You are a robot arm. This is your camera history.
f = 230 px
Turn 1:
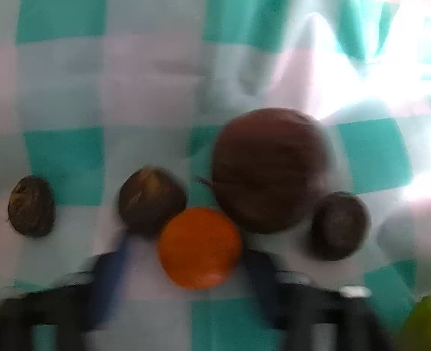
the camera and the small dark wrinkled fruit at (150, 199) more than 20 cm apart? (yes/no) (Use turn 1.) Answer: No.
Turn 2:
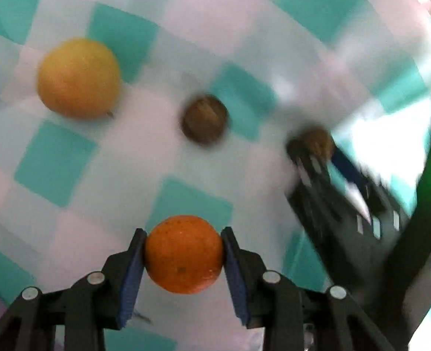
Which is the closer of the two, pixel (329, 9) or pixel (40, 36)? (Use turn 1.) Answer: pixel (40, 36)
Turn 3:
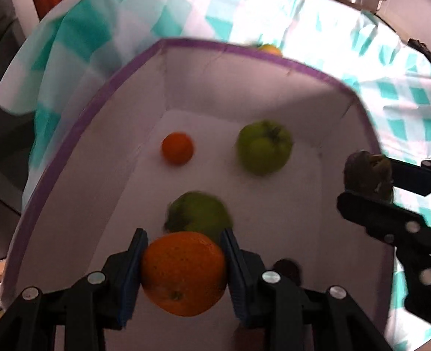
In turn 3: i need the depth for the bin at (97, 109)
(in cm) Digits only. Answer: 16.9
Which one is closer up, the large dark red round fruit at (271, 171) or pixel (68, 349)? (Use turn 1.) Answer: pixel (68, 349)
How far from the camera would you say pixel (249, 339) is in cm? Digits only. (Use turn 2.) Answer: 15.3
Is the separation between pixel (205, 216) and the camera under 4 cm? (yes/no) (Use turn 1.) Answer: No.
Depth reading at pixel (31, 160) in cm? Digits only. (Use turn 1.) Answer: 10.7
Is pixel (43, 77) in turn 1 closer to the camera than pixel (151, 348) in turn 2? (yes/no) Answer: Yes.
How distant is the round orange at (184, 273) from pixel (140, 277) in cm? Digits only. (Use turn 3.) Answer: 2.3
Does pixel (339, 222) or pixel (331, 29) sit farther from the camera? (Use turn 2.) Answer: pixel (339, 222)
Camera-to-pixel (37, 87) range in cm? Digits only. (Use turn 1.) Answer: 8.8
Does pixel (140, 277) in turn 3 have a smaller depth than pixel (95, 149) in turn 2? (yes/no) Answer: Yes.
